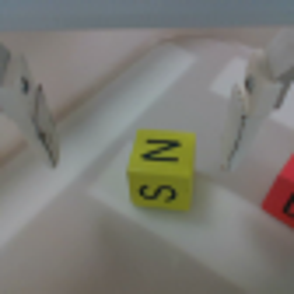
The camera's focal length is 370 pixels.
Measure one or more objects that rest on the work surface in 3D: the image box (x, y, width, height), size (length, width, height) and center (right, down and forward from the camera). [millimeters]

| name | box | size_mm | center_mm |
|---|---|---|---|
| yellow letter cube | [130, 130, 66, 80] | [37, 34, 35] | [10, 15, 217] |

